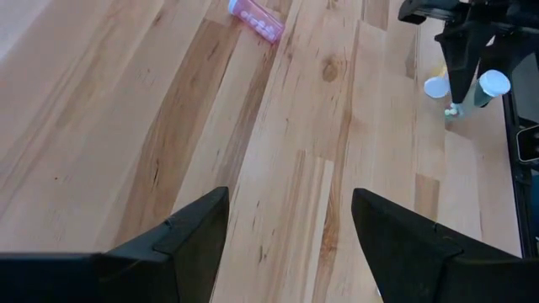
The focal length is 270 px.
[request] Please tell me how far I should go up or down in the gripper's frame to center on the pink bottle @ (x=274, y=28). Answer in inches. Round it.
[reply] The gripper should go 3 inches up.
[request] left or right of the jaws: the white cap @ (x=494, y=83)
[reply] That's right.
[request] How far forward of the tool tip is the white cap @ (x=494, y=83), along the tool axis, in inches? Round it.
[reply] Approx. 7 inches.
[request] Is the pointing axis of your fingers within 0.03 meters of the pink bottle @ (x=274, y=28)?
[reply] No
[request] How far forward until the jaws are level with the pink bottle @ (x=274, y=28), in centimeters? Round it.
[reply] 23 centimeters more.
